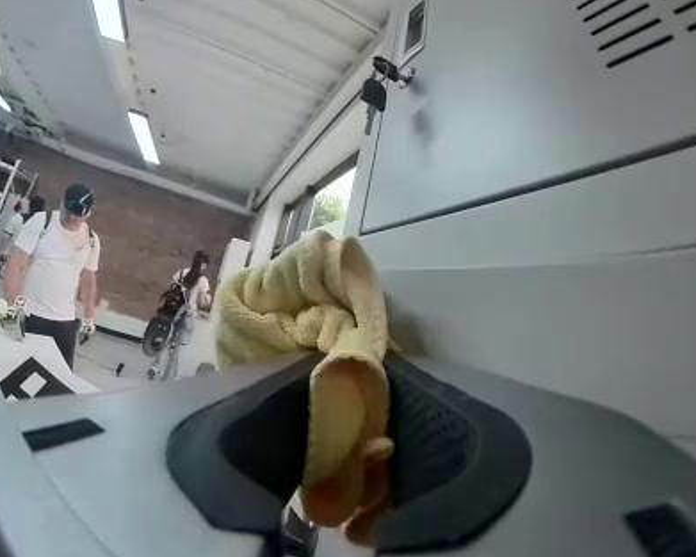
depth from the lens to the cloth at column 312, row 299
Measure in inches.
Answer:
4.5 inches
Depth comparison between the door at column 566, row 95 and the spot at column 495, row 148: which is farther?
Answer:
the spot at column 495, row 148
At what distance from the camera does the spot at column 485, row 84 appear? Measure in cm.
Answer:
11.5 centimetres
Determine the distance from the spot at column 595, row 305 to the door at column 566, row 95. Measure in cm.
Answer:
8.5 centimetres
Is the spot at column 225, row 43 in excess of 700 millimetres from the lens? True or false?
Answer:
true
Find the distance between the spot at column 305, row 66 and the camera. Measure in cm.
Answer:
158.6 centimetres
